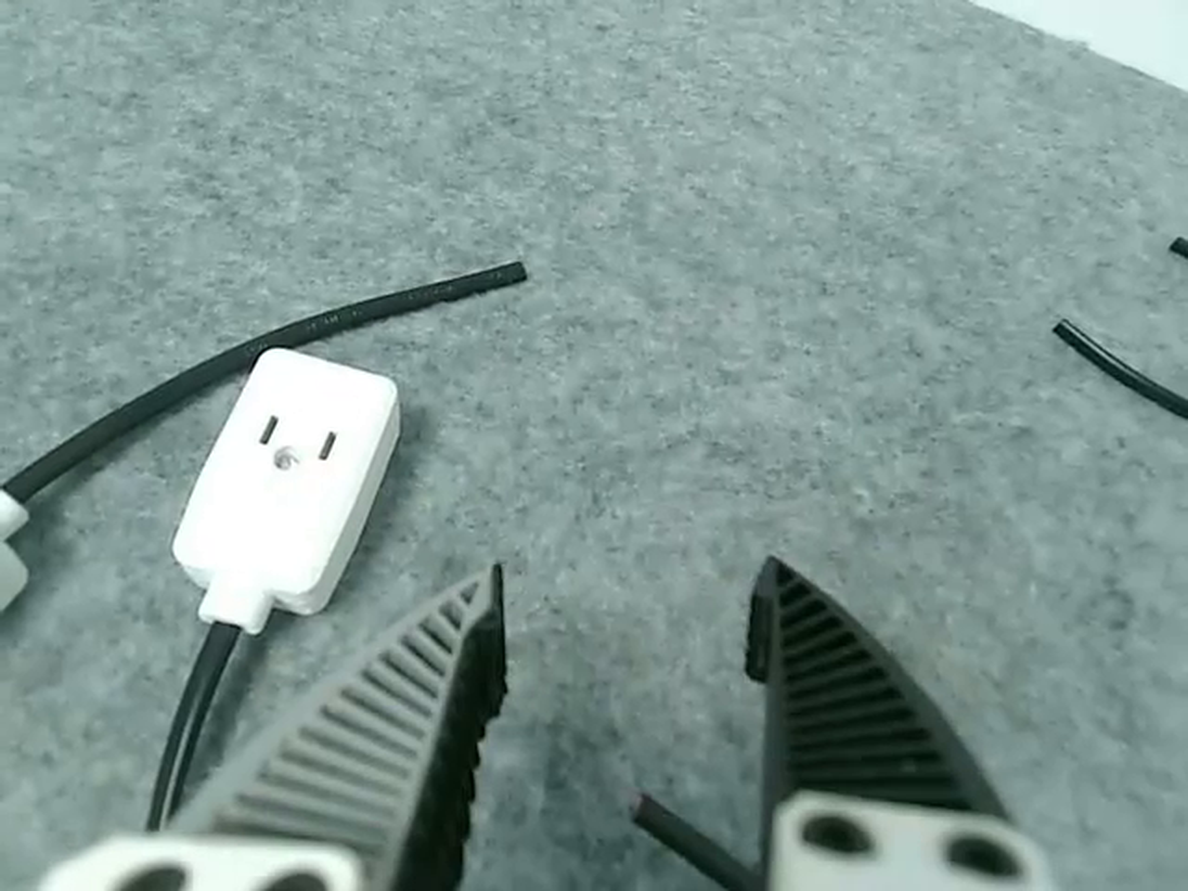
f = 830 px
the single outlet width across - 1.2 in
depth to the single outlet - 6.3 in
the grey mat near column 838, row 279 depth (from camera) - 9.5 in
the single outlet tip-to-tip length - 1.9 in
